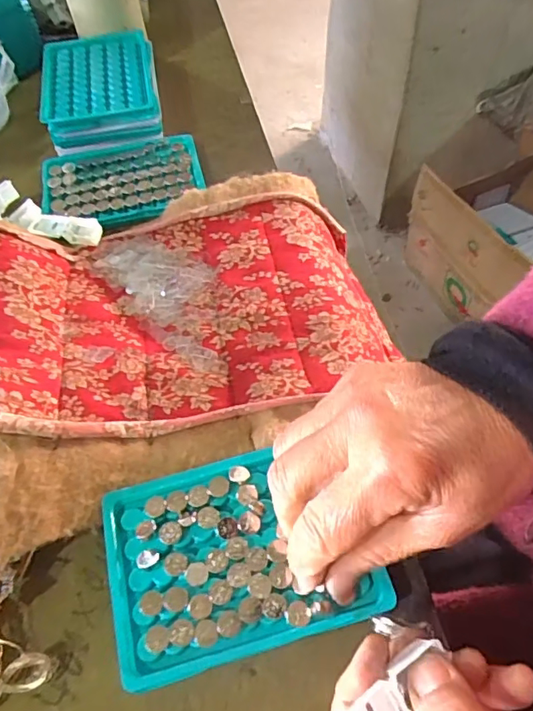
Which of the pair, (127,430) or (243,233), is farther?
(243,233)

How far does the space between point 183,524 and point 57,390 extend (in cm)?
10.8

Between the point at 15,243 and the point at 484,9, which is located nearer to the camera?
the point at 15,243

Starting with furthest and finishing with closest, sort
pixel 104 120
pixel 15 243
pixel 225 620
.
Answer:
pixel 104 120
pixel 15 243
pixel 225 620

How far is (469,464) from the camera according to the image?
20.8 cm

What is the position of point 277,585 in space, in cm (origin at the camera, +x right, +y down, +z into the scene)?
(0.5, 11.2, 26.1)

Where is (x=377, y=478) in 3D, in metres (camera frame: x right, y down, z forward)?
(0.043, 0.047, 0.204)

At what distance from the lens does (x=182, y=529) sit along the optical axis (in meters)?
0.28

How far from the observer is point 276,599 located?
258mm

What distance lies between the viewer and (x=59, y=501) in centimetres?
28.3

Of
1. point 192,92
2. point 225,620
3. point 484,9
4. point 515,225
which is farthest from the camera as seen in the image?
point 515,225

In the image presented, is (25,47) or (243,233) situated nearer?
(243,233)

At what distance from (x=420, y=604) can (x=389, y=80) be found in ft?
3.76

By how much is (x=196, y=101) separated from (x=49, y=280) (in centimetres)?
27.1

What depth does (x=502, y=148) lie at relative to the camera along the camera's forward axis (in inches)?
48.85

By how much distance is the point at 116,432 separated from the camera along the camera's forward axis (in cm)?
30.4

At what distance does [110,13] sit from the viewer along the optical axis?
1.690 ft

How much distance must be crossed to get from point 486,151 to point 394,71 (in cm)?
29.8

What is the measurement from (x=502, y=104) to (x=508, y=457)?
118.2 centimetres

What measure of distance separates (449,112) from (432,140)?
0.07m

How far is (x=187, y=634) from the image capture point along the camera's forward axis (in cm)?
25.0

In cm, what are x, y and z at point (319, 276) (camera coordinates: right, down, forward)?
(3.9, -5.8, 39.0)

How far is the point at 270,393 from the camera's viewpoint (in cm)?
32.6
